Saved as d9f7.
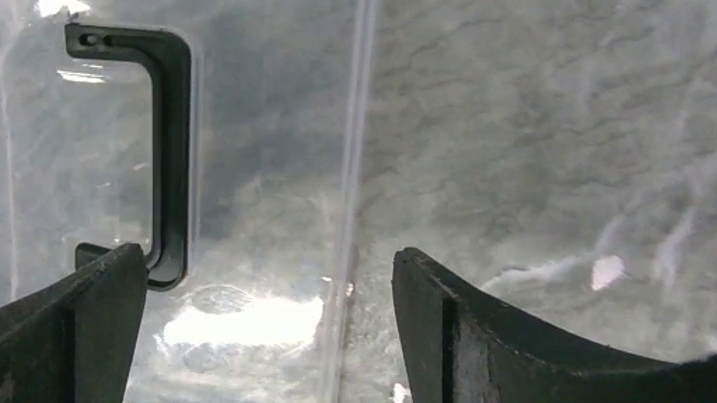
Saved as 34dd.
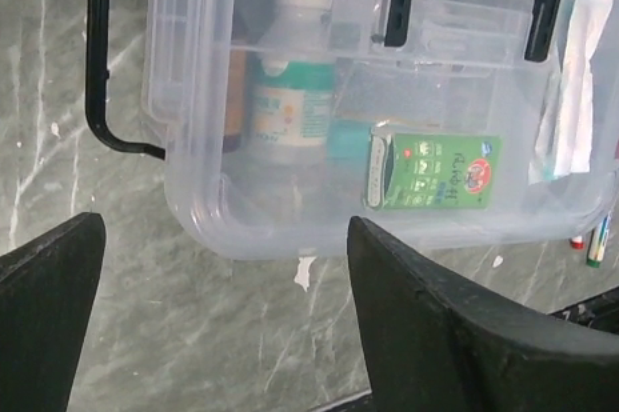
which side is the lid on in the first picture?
Left.
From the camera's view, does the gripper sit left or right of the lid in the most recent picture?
Left.
